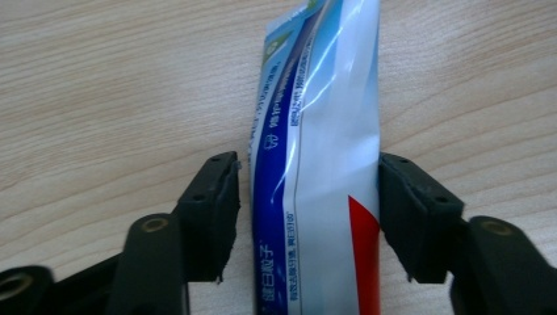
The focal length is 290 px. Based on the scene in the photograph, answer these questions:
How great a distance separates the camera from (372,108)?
0.286 feet

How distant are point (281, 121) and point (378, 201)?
0.04m

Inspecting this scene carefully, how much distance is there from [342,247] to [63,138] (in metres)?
0.13

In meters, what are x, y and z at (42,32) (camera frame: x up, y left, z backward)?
(0.060, 0.113, -0.136)

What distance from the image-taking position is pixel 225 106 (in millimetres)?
123

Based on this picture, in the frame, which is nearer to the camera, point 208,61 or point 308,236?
point 308,236

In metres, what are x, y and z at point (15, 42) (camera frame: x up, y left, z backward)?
(0.056, 0.127, -0.137)

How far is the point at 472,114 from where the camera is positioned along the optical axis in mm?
111

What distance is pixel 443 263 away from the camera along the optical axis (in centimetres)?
7.1

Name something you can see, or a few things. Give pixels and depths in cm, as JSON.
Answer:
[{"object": "toothpaste tube", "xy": [322, 163], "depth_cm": 8.3}]

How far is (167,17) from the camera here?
129mm

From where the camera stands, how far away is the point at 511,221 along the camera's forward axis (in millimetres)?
106

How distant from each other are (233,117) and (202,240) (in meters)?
0.06

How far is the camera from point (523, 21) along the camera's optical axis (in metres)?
0.11

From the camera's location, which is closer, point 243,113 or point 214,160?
point 214,160

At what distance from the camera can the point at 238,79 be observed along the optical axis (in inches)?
4.84

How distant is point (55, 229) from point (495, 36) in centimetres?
20.3

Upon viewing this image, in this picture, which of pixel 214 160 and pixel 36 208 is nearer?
pixel 214 160
